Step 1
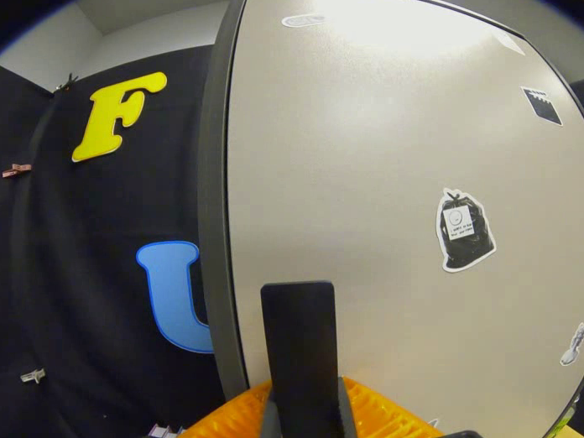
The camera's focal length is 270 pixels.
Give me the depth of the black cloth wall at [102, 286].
505 mm
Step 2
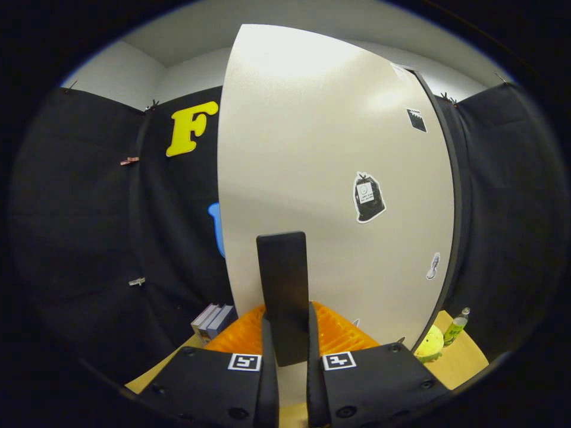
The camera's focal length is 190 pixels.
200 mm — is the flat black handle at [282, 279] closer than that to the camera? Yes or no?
Yes
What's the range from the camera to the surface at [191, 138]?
695 mm
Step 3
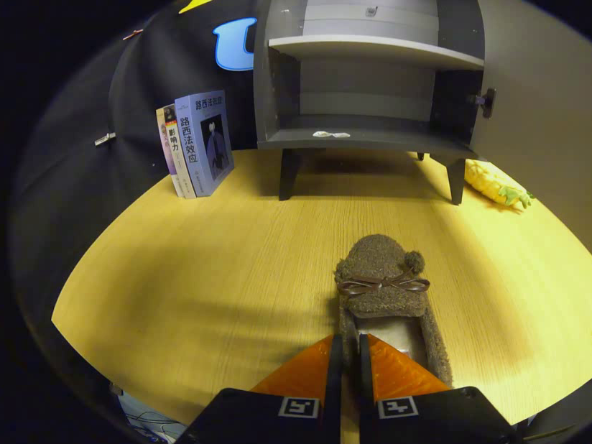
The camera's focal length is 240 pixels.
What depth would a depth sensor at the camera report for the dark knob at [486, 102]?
203 mm
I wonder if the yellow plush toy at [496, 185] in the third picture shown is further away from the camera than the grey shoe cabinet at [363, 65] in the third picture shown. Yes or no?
No
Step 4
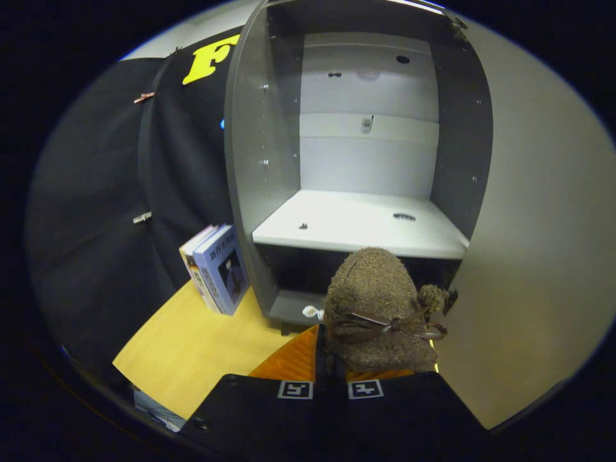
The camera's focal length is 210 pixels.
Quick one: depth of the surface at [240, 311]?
507 mm
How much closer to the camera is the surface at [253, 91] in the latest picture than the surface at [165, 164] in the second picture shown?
476 mm
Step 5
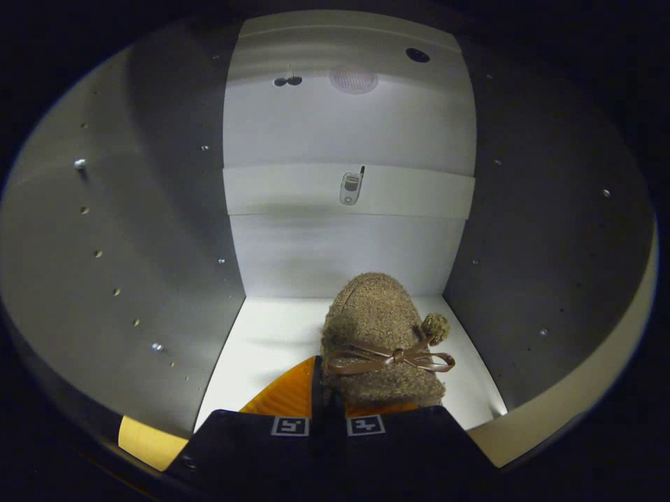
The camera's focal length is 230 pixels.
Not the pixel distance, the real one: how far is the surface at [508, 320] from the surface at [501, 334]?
23 mm
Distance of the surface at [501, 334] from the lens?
203 mm
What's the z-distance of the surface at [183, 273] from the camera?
183 mm
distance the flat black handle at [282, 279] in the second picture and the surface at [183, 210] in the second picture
747 mm
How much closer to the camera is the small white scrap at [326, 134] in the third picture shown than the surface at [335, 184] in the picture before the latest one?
214 mm
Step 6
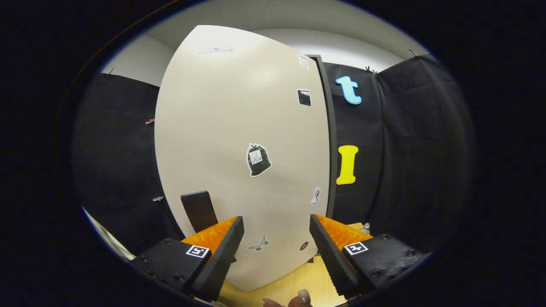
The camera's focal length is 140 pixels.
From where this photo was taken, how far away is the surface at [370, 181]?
837 mm
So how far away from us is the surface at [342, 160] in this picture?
845 mm
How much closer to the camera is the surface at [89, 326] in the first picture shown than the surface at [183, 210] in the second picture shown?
246 mm
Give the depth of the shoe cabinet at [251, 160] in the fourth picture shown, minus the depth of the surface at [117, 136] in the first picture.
-266 mm
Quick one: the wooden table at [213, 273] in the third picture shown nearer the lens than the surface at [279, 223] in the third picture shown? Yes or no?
Yes
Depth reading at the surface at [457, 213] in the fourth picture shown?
309 mm
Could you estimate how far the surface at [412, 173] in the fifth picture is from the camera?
267 mm
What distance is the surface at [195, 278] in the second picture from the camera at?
730 mm
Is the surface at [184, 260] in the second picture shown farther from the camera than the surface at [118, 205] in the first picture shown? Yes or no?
Yes
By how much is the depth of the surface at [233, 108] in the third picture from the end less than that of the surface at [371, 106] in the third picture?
282 mm
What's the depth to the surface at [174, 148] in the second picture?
699 mm
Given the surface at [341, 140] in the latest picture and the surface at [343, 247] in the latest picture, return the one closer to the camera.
The surface at [343, 247] in the latest picture
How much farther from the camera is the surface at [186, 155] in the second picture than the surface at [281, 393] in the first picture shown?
607 mm
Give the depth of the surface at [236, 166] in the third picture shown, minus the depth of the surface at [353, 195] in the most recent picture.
-295 mm
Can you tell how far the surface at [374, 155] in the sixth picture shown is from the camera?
820 mm
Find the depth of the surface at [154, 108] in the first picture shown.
567 mm
